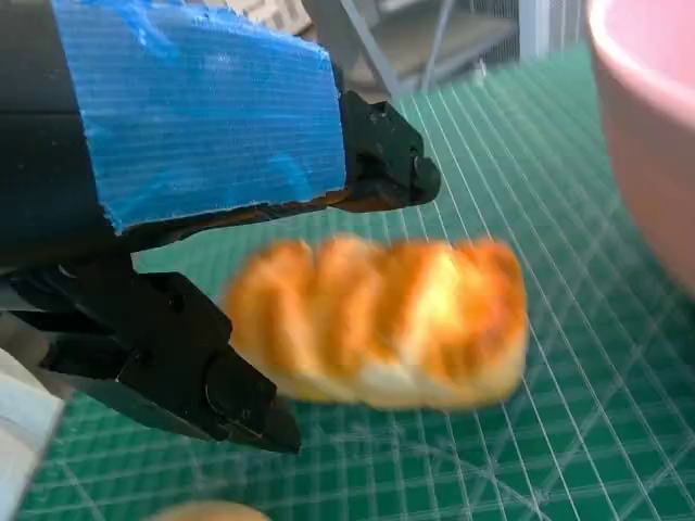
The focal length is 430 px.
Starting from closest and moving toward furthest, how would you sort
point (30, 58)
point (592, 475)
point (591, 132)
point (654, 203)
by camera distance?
point (30, 58) → point (654, 203) → point (592, 475) → point (591, 132)

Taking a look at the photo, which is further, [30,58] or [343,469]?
[343,469]

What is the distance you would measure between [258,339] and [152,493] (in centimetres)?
7.4

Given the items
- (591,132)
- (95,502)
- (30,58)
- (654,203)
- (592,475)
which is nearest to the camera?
(30,58)

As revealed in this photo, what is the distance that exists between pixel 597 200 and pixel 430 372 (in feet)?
0.431

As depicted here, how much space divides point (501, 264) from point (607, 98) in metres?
0.058

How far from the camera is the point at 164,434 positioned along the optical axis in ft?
0.572

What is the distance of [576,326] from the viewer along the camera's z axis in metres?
0.155

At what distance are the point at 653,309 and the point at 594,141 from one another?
0.114m

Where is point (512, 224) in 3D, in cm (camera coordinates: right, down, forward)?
(7.9, -1.9, 20.2)

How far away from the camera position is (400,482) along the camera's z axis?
13.5 cm

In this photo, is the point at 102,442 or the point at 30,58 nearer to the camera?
the point at 30,58

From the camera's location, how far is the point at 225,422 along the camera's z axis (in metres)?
0.090

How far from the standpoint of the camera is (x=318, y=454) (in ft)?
0.491

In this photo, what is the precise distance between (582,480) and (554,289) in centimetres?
7.3

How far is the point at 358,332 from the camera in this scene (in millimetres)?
133

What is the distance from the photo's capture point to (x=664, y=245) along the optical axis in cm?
10.7

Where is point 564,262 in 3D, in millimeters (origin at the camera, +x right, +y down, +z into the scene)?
(91, 0, 177)

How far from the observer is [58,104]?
1.86 inches

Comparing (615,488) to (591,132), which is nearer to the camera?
(615,488)

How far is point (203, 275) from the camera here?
0.804ft

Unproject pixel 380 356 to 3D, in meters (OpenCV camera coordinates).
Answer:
(0.011, 0.028, 0.130)

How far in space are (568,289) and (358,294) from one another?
8.9 centimetres
